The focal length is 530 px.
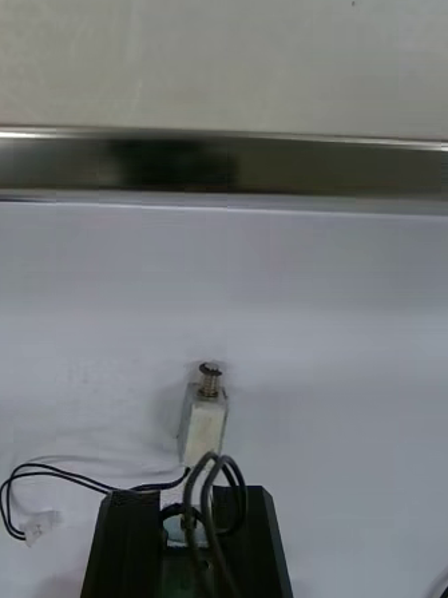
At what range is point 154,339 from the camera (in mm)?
143

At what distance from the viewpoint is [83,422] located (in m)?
0.150

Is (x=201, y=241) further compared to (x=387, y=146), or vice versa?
(x=201, y=241)

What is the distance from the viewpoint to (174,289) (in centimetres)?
13.9

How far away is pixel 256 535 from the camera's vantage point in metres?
0.098

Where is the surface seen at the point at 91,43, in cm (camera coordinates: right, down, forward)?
(-3.1, -5.9, 11.6)

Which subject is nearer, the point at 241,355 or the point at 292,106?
the point at 292,106

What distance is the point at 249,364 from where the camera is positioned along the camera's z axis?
15.0cm

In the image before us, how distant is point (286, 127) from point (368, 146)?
0.101ft

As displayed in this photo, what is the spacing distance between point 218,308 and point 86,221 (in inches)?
1.65

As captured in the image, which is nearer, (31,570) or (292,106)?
(292,106)

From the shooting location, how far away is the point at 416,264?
14.5 cm

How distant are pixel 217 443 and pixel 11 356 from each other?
0.060 meters

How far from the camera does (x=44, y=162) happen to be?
3.78 inches

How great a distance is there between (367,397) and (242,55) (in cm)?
10.2

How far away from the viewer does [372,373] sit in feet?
0.514

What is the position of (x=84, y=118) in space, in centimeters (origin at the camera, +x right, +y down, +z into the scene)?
(-3.3, -4.3, 12.2)
